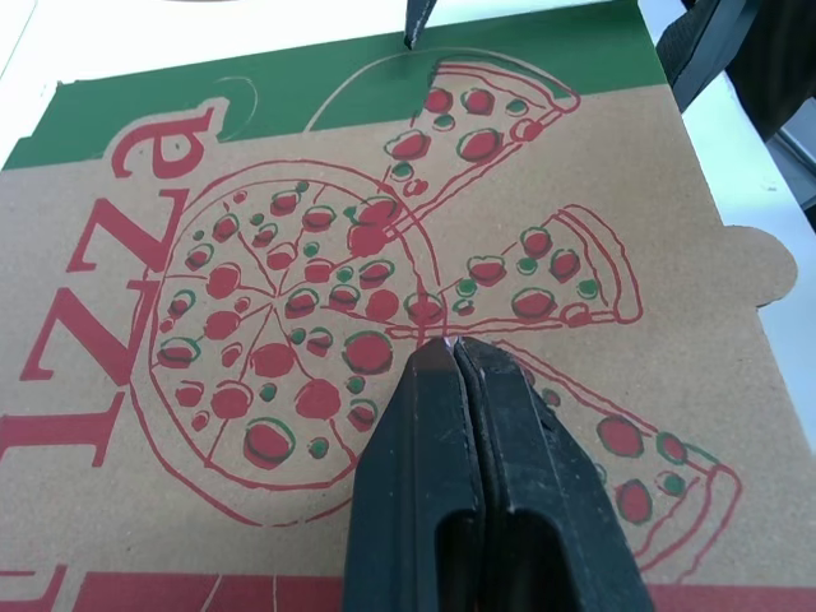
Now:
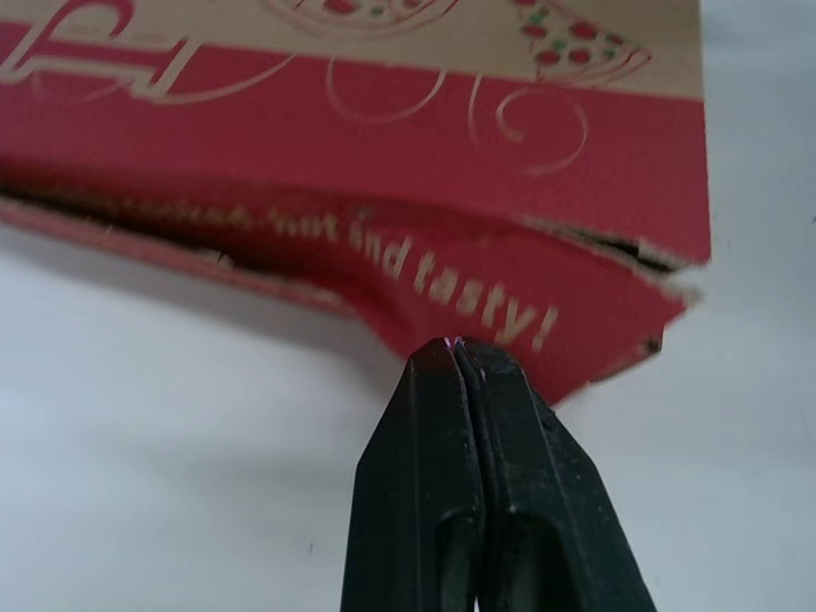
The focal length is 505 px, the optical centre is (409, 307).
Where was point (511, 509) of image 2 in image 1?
on the gripper
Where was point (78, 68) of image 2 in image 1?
out of view
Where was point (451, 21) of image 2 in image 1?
hidden
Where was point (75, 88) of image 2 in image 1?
out of view
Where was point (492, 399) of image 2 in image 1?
on the gripper
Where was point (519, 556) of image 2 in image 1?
on the gripper
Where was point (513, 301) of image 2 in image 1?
out of view
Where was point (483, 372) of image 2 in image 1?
on the gripper
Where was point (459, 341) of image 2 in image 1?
on the gripper
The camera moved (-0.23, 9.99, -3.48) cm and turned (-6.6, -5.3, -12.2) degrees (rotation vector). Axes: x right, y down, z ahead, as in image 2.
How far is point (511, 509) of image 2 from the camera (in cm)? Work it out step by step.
Match in image 1: it moves with the camera, so can't triangulate
Depth by eye ≈ 5.6 cm
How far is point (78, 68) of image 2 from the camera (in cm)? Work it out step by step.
Match in image 1: out of view, so can't triangulate
Depth by eye ≈ 14.2 cm
